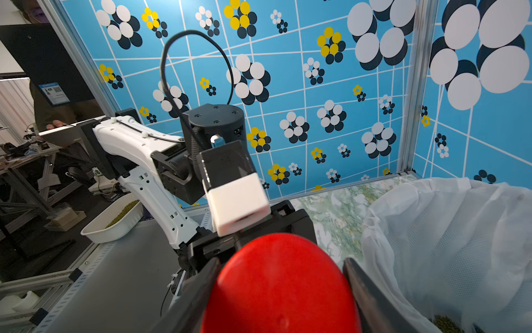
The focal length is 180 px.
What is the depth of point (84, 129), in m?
0.329
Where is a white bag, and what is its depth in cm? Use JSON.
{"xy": [447, 232], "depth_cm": 29.9}
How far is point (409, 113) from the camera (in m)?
0.664
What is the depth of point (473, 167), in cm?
51.8
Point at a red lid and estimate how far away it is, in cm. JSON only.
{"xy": [281, 288], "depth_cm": 7.4}
